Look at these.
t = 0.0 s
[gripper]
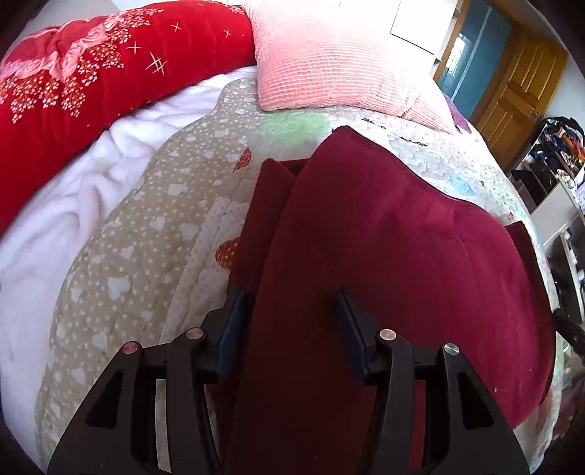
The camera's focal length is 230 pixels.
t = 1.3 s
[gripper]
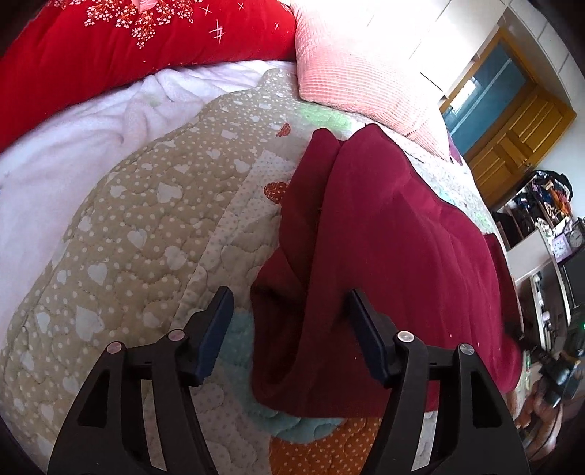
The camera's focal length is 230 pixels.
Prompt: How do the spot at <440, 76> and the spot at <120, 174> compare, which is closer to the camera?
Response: the spot at <120, 174>

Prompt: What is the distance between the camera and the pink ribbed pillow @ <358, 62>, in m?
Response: 0.27 meters

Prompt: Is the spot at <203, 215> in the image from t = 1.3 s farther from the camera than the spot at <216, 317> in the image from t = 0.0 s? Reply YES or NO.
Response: YES

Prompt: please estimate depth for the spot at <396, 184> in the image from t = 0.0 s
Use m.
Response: 0.15 meters

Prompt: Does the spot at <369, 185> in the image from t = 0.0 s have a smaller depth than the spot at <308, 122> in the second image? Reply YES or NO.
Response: YES

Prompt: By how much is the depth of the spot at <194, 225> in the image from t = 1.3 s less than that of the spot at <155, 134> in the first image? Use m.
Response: 0.08 meters

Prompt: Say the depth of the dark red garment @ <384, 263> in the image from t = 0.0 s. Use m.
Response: 0.13 meters

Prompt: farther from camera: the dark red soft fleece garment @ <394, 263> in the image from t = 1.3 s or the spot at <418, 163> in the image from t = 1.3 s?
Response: the spot at <418, 163> in the image from t = 1.3 s

